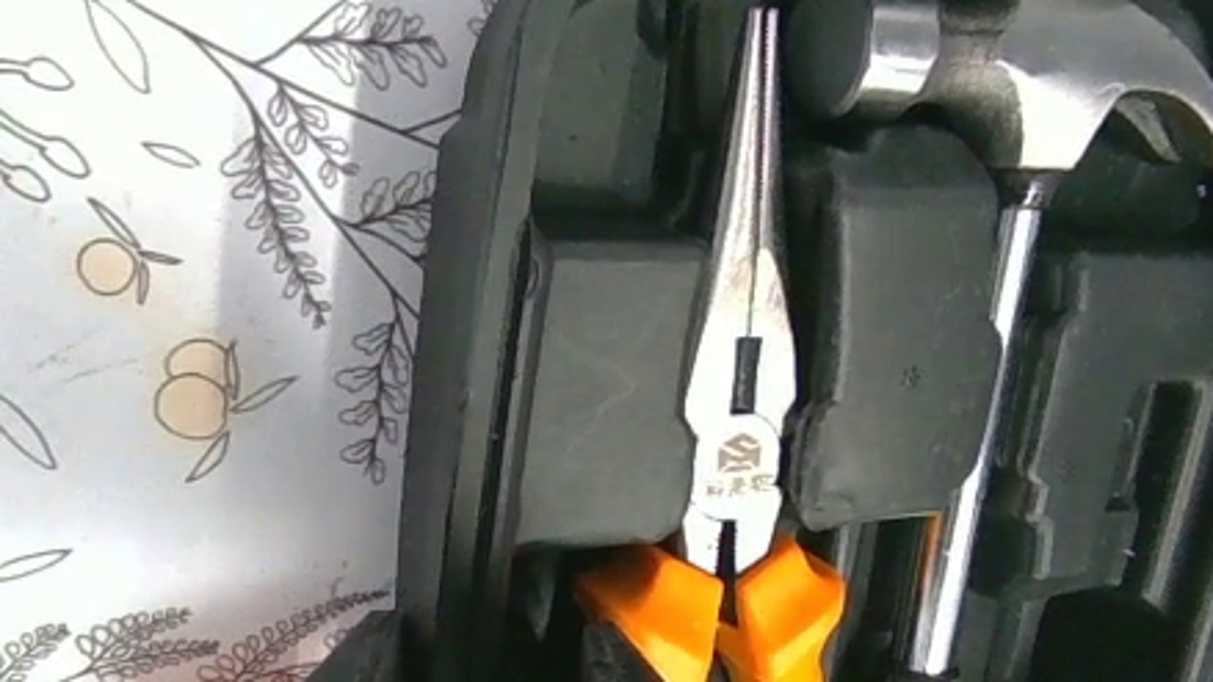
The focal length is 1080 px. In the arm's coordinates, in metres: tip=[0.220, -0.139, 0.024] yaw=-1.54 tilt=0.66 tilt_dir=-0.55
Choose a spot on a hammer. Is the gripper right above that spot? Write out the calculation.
Hammer: at (1026, 62)
Where the gripper would land: (487, 637)
Error right in the picture: about 0.073 m
Error up in the picture: about 0.076 m
Picture right, in the arm's axes = (cos(yaw), sin(yaw)) = (cos(-1.54), sin(-1.54)) = (0.031, -1.000)
Picture up, in the arm's axes = (-sin(yaw), cos(yaw)) = (1.000, 0.031)
Move = error right * picture right + error up * picture up = 0.073 * (0.031, -1.000) + 0.076 * (1.000, 0.031) = (0.078, -0.071) m
New position = tip + move = (0.220, -0.139) + (0.078, -0.071) = (0.298, -0.210) m
Length of the move = sqrt(0.078^2 + (-0.071)^2) = 0.105 m
Lined up (within 0.02 m)? 0.105 >= 0.02, so no
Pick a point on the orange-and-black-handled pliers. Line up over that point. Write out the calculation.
Orange-and-black-handled pliers: at (763, 619)
Where the gripper would land: (487, 637)
Error right in the picture: about 0.038 m
Error up in the picture: about 0.001 m
Picture right, in the arm's axes = (cos(yaw), sin(yaw)) = (cos(-1.54), sin(-1.54)) = (0.031, -1.000)
Picture up, in the arm's axes = (-sin(yaw), cos(yaw)) = (1.000, 0.031)
Move = error right * picture right + error up * picture up = 0.038 * (0.031, -1.000) + 0.001 * (1.000, 0.031) = (0.002, -0.038) m
New position = tip + move = (0.220, -0.139) + (0.002, -0.038) = (0.222, -0.177) m
Length of the move = sqrt(0.002^2 + (-0.038)^2) = 0.038 m
Lined up already (within 0.02 m)? 0.038 >= 0.02, so no
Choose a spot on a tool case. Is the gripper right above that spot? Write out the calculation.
Tool case: at (1175, 647)
Where the gripper would land: (487, 637)
Error right in the picture: about 0.127 m
Error up in the picture: about -0.020 m
Picture right, in the arm's axes = (cos(yaw), sin(yaw)) = (cos(-1.54), sin(-1.54)) = (0.031, -1.000)
Picture up, in the arm's axes = (-sin(yaw), cos(yaw)) = (1.000, 0.031)
Move = error right * picture right + error up * picture up = 0.127 * (0.031, -1.000) + (-0.020) * (1.000, 0.031) = (-0.016, -0.128) m
New position = tip + move = (0.220, -0.139) + (-0.016, -0.128) = (0.204, -0.267) m
Length of the move = sqrt((-0.016)^2 + (-0.128)^2) = 0.129 m
Lined up (within 0.02 m)? 0.129 >= 0.02, so no
